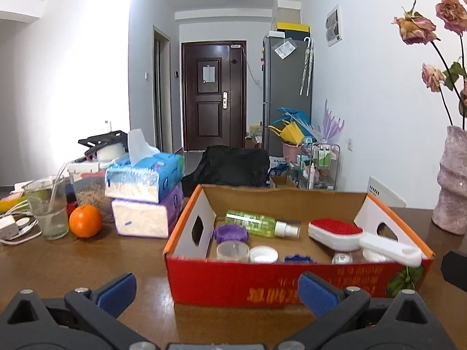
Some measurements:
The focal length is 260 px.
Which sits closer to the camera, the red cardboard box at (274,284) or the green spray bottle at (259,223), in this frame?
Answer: the red cardboard box
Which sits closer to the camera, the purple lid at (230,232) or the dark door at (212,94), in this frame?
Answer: the purple lid
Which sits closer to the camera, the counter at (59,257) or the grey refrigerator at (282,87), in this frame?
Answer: the counter
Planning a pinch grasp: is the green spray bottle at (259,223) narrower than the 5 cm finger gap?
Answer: yes
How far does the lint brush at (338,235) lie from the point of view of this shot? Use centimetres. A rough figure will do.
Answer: 32 cm
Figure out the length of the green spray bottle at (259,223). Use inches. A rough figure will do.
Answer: 5 in
